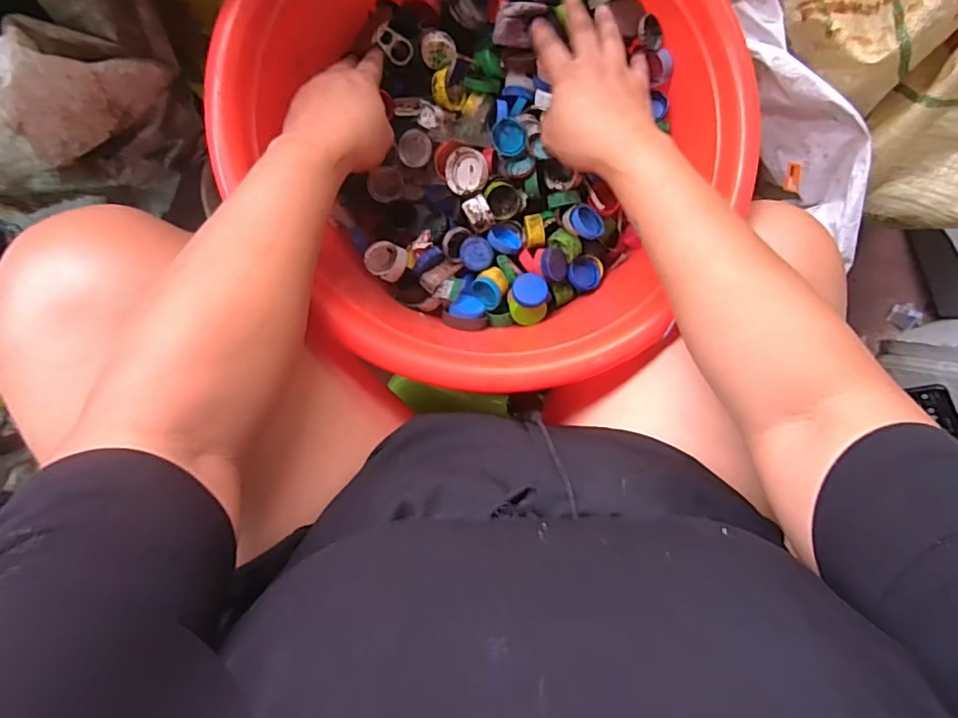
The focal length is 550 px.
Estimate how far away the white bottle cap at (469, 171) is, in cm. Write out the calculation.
Edge pixels: (465, 146), (465, 196)
True size ≈ 4.5 cm
Apparent size = 196 - 146 = 50 px
Depth = focal length · true size / apparent size = 550 · 4.5 / 50 = 49.5 cm
